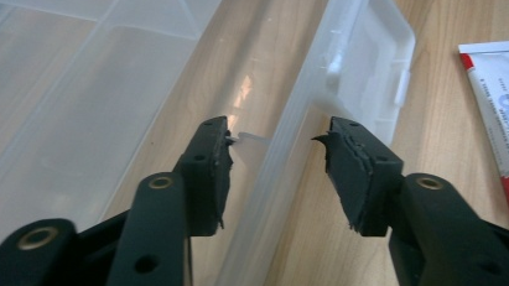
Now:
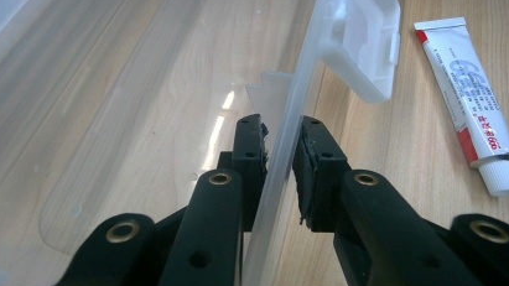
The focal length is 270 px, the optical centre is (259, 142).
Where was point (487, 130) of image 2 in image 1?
out of view
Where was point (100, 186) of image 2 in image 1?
[117, 205]
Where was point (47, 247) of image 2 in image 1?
hidden
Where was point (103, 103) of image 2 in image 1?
[121, 115]
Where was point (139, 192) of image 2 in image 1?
hidden
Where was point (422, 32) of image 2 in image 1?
[467, 56]
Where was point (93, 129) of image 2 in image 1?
[111, 143]
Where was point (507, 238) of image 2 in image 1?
on the gripper
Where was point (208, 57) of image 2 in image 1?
[230, 71]
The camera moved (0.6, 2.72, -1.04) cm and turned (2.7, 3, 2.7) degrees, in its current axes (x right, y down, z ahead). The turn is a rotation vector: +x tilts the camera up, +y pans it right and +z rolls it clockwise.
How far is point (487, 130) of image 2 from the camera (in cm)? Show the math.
Match in image 1: out of view, so can't triangulate
Depth ~ 15.0 cm
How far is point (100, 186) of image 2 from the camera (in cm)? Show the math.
Match in image 1: (117, 205)
Lens distortion: small
Without the rotation = (117, 205) rotated by (-2.7, -3, -2.7) degrees = (100, 228)
Disparity in y = 228 - 186 = 42 px
Pixels from centre = 228 - 142 = 86 px
Depth = (focal length * move down - pixels from centre * move ahead) / disparity = (270 * 2.72 - 86 * (-1.04)) / 42 = (734.4 - (-89.44)) / 42 = 823.84 / 42 = 19.6 cm
